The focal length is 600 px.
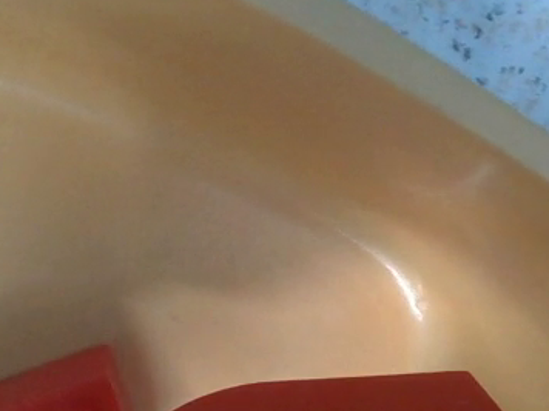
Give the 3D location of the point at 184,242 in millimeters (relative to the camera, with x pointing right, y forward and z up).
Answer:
(-18, 120, -7)

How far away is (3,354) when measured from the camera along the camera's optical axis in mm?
113

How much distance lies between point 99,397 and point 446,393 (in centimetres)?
5.8

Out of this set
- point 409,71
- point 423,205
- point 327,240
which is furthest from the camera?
point 327,240

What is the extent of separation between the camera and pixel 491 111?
6.9 cm

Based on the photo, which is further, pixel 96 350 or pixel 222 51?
pixel 96 350

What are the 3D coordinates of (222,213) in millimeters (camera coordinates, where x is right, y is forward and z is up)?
(-10, 121, -2)

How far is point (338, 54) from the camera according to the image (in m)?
0.065

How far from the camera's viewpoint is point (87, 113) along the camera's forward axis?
109 millimetres

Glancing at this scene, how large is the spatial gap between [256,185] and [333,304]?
1.22 inches

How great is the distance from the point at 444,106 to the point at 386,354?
0.078m

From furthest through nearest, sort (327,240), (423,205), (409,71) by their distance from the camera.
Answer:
1. (327,240)
2. (423,205)
3. (409,71)

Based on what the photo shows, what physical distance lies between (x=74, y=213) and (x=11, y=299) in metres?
0.019

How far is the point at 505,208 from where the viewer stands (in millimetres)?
85

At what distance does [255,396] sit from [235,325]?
0.140 ft

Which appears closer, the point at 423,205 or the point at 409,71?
the point at 409,71

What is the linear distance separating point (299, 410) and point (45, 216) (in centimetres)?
6.2

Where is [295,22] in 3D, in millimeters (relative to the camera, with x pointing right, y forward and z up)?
(2, 63, 19)

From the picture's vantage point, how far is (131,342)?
0.119 meters

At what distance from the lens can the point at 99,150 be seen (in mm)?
113

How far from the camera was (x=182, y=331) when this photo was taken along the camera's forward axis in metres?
0.122

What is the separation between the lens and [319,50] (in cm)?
6.6
